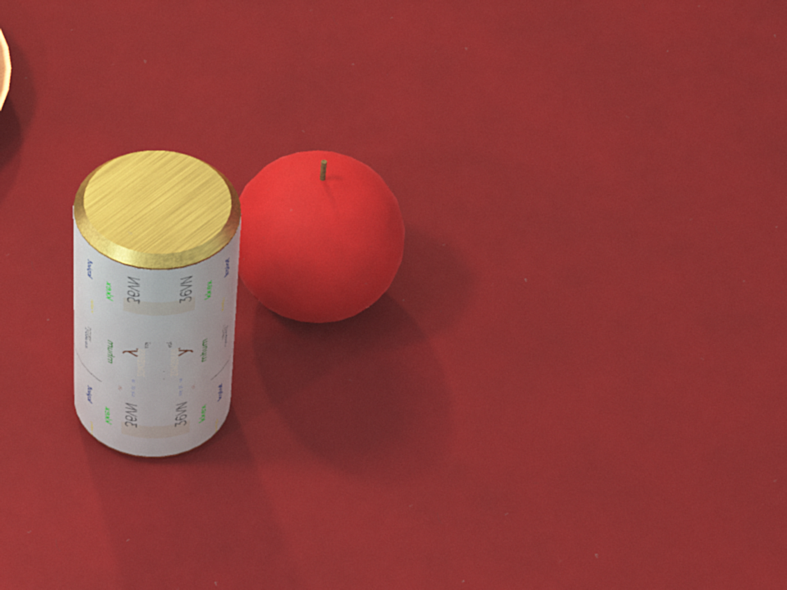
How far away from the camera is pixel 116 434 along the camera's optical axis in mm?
1120

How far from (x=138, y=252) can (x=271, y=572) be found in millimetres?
147

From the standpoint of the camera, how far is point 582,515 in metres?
1.130

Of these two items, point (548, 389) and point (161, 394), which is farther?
point (548, 389)

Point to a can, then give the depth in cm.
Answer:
[154,301], 105.8 cm

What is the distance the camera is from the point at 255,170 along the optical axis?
125.7cm

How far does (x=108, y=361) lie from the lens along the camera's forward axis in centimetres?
109.0

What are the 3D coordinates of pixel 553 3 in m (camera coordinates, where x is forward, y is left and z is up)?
(1.357, -0.081, 0.146)

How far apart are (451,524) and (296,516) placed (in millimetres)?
64

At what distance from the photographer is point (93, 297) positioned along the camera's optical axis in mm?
1071

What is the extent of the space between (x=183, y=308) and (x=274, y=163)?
128 mm

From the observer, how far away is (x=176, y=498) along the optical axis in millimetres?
1118

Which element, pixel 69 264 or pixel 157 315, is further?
pixel 69 264

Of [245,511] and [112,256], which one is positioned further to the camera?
[245,511]

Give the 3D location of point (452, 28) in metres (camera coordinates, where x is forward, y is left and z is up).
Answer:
(1.338, -0.029, 0.132)

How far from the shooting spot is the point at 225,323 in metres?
1.092

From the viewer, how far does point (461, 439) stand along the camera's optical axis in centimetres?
115.3

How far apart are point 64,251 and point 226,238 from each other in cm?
17.3
